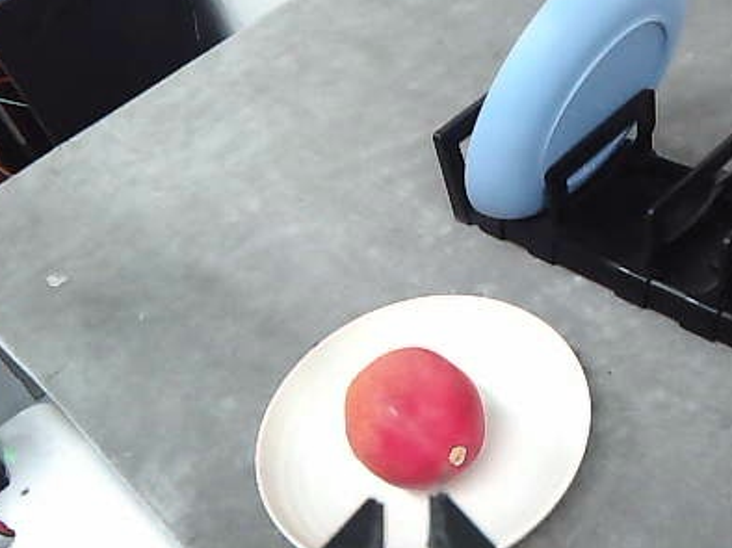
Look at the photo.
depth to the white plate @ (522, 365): 51.8 centimetres
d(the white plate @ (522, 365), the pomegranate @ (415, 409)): 10.1 centimetres
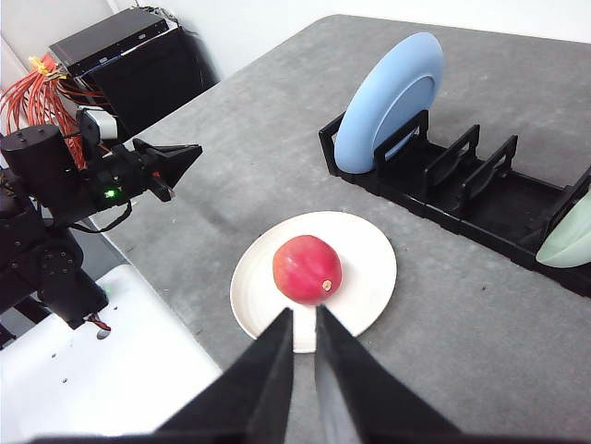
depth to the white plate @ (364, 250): 51.4 centimetres
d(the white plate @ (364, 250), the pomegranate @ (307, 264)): 9.8 centimetres
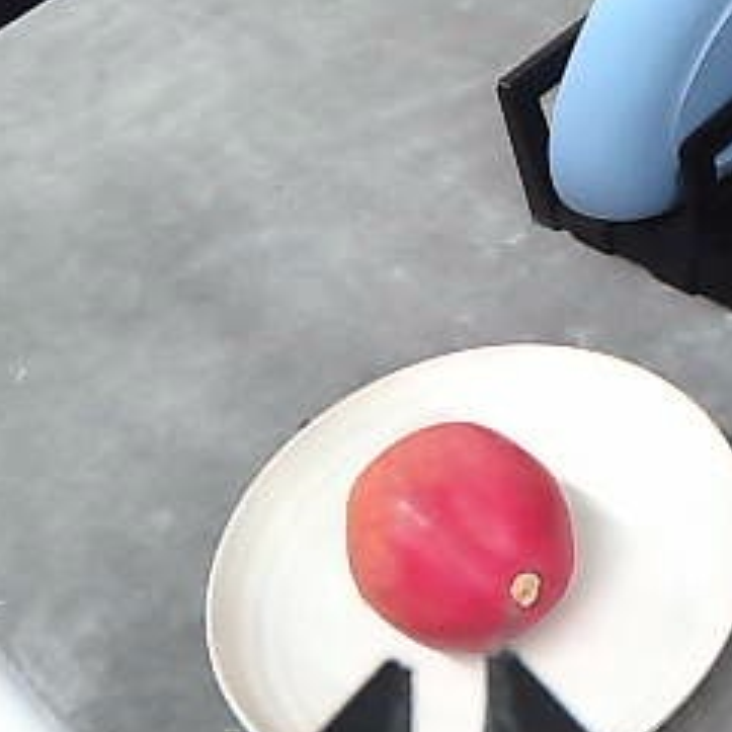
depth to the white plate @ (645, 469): 51.4 centimetres
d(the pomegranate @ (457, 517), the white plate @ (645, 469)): 9.9 centimetres
